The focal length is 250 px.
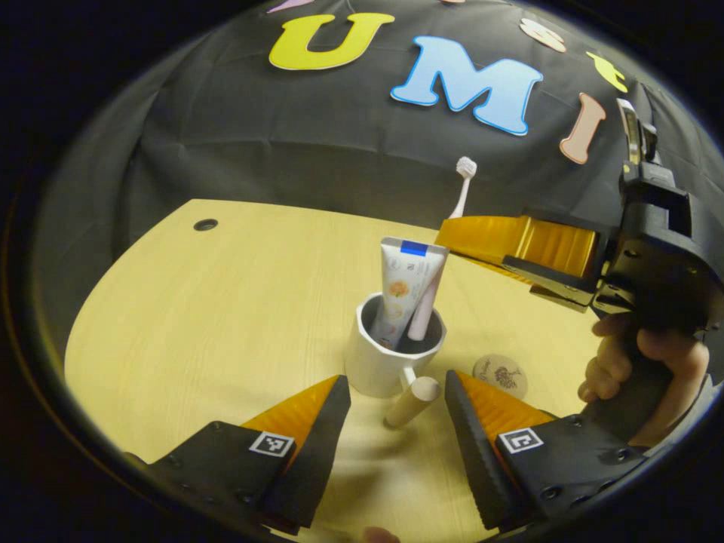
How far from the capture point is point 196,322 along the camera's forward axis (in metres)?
0.249

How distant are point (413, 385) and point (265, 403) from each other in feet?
0.503

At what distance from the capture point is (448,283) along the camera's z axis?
17.24 inches

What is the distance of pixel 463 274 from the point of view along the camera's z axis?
47.8 cm

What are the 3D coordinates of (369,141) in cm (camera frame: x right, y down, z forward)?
(0.8, -37.5, 53.3)

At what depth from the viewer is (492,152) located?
1.704ft

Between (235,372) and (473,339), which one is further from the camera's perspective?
(473,339)

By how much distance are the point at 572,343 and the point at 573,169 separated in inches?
25.01

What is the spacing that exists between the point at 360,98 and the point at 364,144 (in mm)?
148

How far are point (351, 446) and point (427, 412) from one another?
0.095 metres

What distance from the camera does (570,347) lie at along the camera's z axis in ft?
1.098

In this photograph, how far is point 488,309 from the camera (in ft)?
1.293

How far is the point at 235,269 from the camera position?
1.135 ft

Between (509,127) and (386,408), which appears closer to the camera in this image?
(386,408)

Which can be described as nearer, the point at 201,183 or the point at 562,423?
the point at 562,423

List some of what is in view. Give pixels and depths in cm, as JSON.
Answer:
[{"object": "toothbrush", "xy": [427, 305], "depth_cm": 17.2}, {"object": "desktop", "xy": [215, 302], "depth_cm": 28.3}, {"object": "wooden handle", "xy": [411, 402], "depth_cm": 14.4}, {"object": "toothpaste tube", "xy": [403, 286], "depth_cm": 16.2}, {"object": "white cup", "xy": [373, 366], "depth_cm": 18.7}, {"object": "round coaster", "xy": [501, 375], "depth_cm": 26.6}]

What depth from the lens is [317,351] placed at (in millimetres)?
263

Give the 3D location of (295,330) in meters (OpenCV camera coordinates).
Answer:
(-0.083, 0.081, 0.280)
